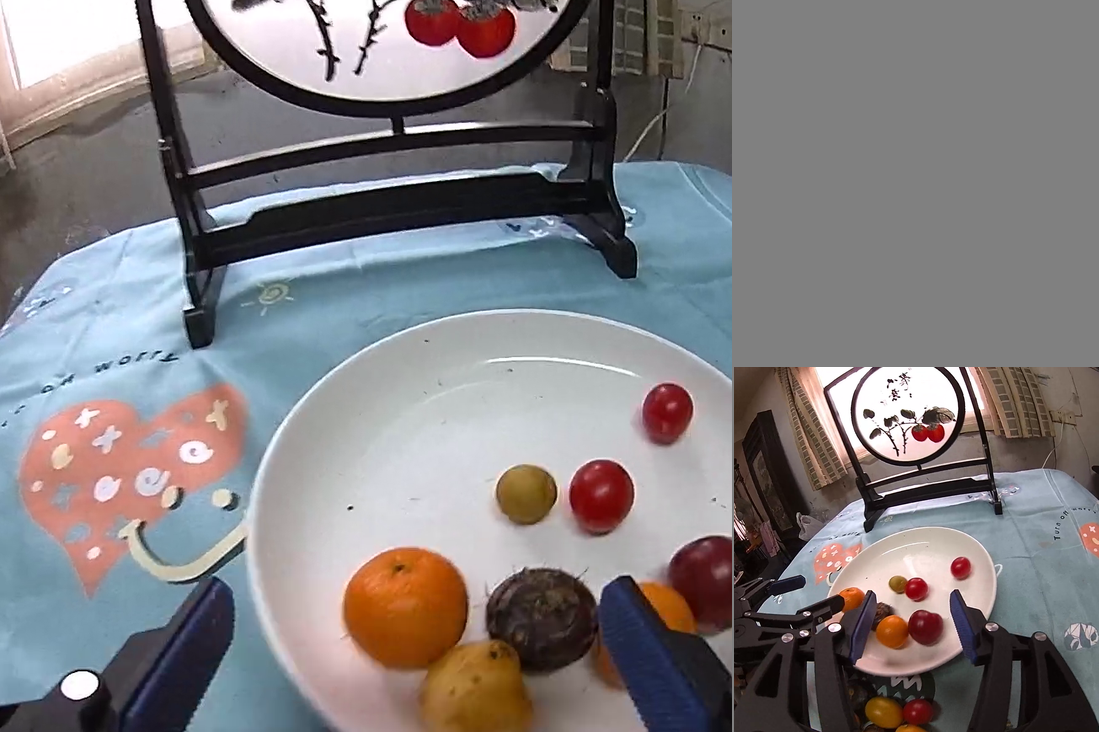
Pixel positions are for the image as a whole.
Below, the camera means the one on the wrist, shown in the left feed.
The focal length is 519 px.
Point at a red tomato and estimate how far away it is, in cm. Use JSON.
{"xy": [599, 495], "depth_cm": 20.9}
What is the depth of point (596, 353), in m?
0.28
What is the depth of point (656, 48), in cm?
66.0
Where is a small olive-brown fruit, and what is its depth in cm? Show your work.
Location: (526, 495)
Endpoints: (504, 515), (548, 472)
Apparent size = sqrt((548 - 504)**2 + (515 - 472)**2) = 62 px
Actual size ~ 2.7 cm
Depth = focal length * actual size / apparent size = 519 * 2.7 / 62 = 22.6 cm
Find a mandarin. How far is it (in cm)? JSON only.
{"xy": [405, 604], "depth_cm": 16.7}
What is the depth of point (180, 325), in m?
0.37
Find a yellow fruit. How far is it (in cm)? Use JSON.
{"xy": [477, 692], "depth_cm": 14.7}
